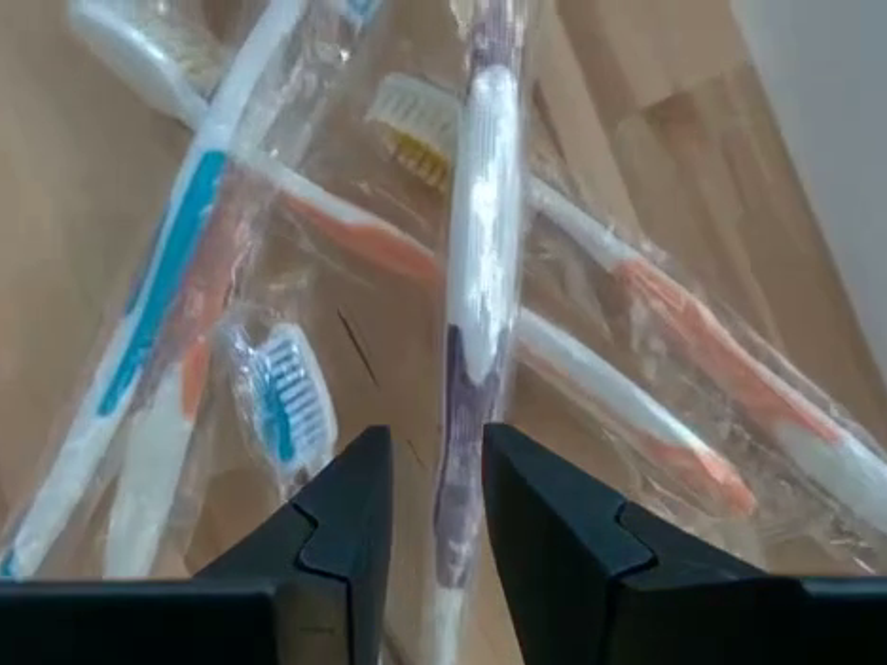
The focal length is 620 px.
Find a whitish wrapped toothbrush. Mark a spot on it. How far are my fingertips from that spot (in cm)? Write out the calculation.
Where the fingertips would meet: at (446, 445), depth: about 10.9 cm
Whitish wrapped toothbrush: at (480, 285), depth: about 12.1 cm
Ahead = object depth - fingertip depth = 12.1 - 10.9 = 1.2 cm
Right of the fingertips: about 0.8 cm
Down from the fingertips: about -2.9 cm
Straight-line distance = sqrt(ahead^2 + right^2 + down^2) = sqrt(1.2^2 + 0.8^2 + (-2.9)^2) = 3.2 cm
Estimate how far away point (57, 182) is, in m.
0.14
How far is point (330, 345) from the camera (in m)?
0.14
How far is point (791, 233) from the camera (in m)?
0.14
